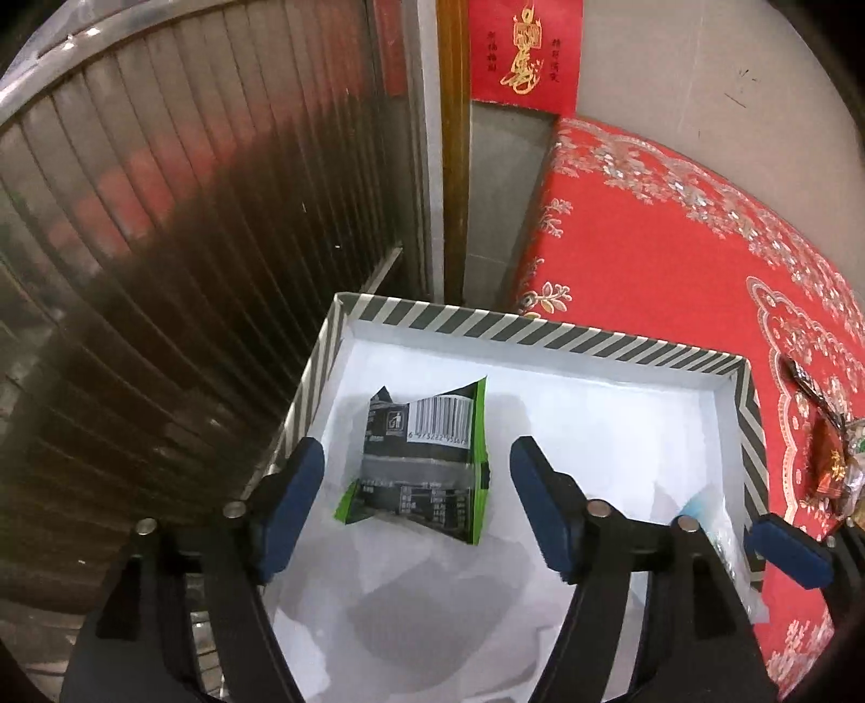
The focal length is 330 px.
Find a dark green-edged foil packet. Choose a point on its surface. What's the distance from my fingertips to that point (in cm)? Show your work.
Where the fingertips would meet: at (415, 442), depth ≈ 13.1 cm
Dark green-edged foil packet: at (425, 469), depth ≈ 10.9 cm
Forward = object depth − fingertip depth = 10.9 − 13.1 = -2.2 cm
Right of the fingertips ≈ 0.3 cm
Down from the fingertips ≈ 0.4 cm
Total distance = √(forward² + right² + down²) = √((-2.2)² + 0.3² + 0.4²) = 2.3 cm
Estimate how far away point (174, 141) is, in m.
0.13
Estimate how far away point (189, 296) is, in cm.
19.7
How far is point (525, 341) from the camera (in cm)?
14.5
